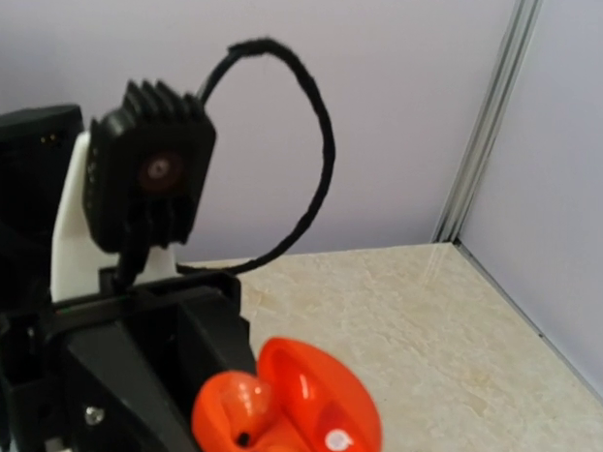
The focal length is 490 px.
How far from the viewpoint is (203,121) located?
0.466 feet

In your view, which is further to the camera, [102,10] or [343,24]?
[343,24]

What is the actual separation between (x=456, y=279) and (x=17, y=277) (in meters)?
0.72

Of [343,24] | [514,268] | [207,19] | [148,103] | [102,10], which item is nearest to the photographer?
[148,103]

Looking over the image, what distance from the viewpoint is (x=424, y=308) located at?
72.8 centimetres

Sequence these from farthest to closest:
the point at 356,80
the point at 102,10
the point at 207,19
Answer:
the point at 356,80
the point at 207,19
the point at 102,10

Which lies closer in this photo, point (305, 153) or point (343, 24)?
point (343, 24)

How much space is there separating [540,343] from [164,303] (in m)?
0.69

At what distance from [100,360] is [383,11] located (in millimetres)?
649

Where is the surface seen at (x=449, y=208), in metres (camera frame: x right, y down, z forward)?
(0.283, -0.033, 0.928)

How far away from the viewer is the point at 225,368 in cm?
15.2

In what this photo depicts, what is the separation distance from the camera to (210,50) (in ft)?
1.99

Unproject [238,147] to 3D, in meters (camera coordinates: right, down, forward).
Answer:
(-0.091, -0.112, 0.701)

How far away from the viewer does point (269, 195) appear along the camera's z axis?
769 mm

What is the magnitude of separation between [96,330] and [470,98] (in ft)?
2.59

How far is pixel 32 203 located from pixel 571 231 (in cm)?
73.0

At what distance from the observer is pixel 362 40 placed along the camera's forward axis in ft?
2.22

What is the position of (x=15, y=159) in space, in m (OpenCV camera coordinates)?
(-0.124, -0.029, 0.196)

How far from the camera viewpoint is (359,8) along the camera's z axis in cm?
64.7

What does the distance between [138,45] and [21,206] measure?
0.43 meters

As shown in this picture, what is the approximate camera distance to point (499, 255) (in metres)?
0.85

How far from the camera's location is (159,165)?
0.14m

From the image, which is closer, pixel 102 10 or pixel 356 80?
pixel 102 10
